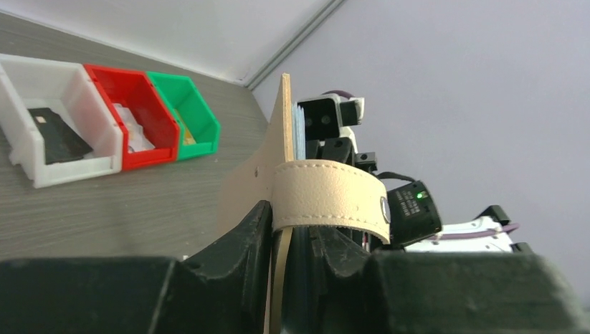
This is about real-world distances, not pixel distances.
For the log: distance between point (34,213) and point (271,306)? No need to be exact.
approximately 45 cm
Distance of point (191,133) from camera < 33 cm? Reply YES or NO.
NO
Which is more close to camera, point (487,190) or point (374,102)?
point (487,190)
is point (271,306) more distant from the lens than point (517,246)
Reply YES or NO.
NO
